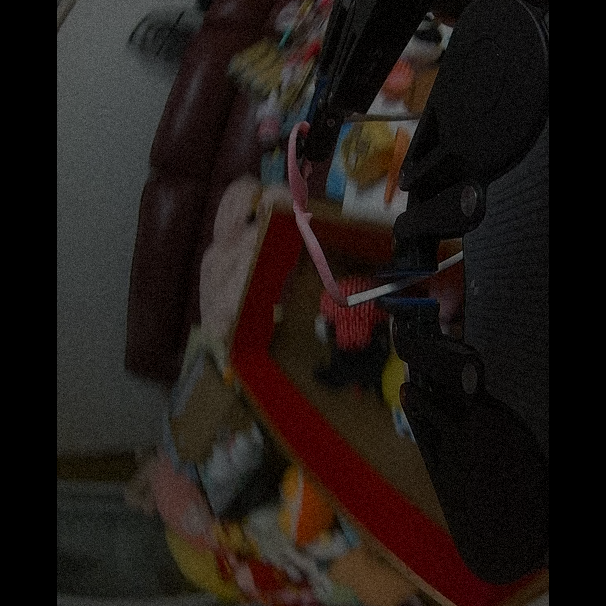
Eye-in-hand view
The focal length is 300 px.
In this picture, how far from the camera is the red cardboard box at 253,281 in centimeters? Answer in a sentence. Along the camera's viewing axis, the red cardboard box at 253,281 is 45.9 cm out.
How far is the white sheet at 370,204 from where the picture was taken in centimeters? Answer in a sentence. The white sheet at 370,204 lies at roughly 56.7 cm from the camera.
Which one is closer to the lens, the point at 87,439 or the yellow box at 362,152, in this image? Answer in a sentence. Comparing how far the point at 87,439 and the yellow box at 362,152 are from the camera, the nearer is the yellow box at 362,152.
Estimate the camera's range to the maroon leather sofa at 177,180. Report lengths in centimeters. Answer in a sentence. Judging by eye, the maroon leather sofa at 177,180 is 107.3 cm from the camera.
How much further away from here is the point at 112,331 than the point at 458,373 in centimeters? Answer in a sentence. From the camera, the point at 112,331 is more distant than the point at 458,373 by 126.0 cm.
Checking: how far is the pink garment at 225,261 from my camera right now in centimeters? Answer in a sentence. The distance from the camera to the pink garment at 225,261 is 101.6 cm.
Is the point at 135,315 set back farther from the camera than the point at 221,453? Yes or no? yes
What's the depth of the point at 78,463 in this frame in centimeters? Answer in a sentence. Relative to the camera, the point at 78,463 sits at a depth of 106.7 cm.
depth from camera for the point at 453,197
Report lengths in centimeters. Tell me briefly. The point at 453,197 sits 6.4 cm from the camera.
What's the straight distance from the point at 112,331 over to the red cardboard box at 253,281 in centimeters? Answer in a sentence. The straight-line distance between the point at 112,331 and the red cardboard box at 253,281 is 126.5 cm.
